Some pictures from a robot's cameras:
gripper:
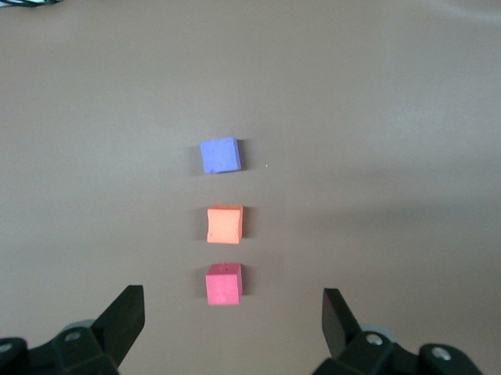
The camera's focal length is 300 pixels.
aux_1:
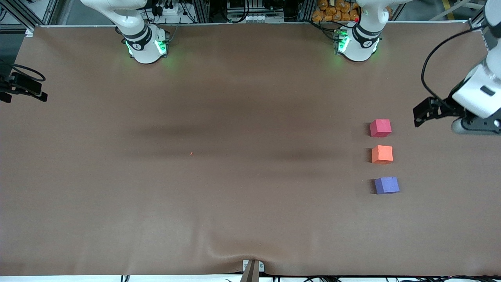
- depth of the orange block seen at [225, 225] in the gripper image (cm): 56.4
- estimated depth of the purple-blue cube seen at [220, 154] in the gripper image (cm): 54.1
